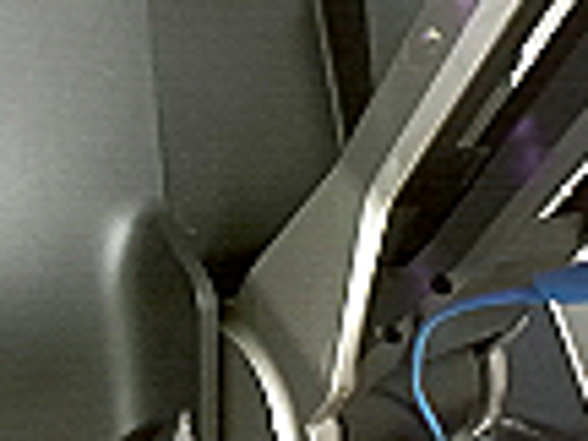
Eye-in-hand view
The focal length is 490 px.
1. Quick one: depth of pixel (280, 220), in cm? Return JSON.
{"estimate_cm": 36.5}
2. Quick one: depth of pixel (68, 220), in cm? Return JSON.
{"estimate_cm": 23.6}
3. Quick one: depth of pixel (35, 198), in cm? Return JSON.
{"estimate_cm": 22.7}
4. Quick one: depth of pixel (176, 24), in cm? Return JSON.
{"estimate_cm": 32.9}
